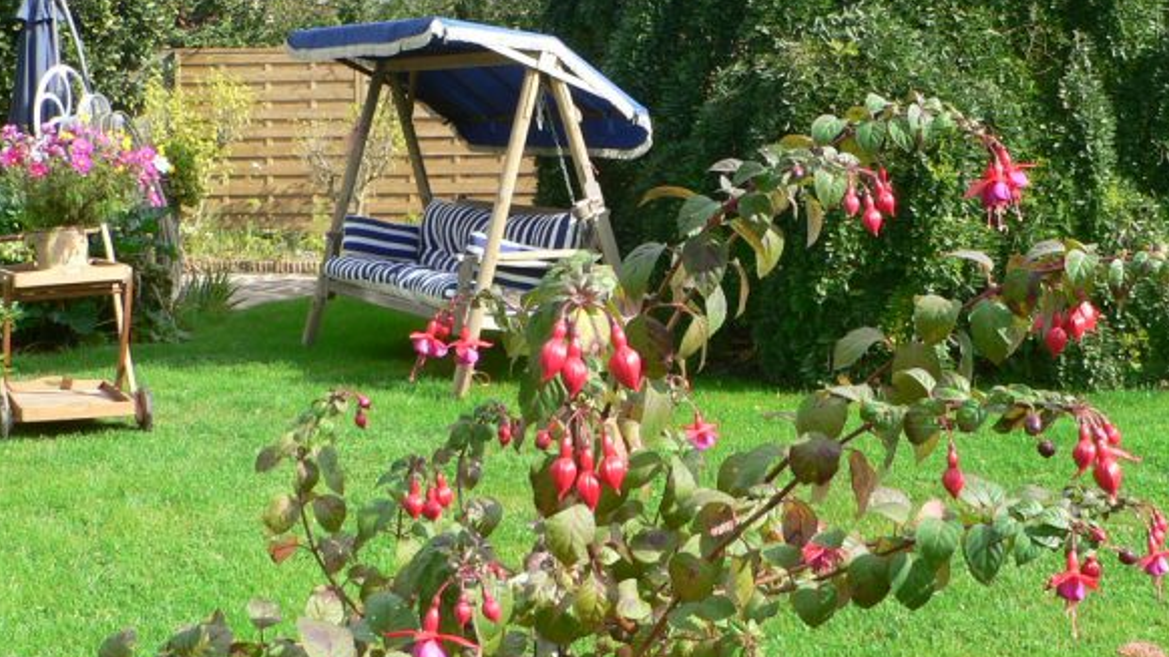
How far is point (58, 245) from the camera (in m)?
7.145
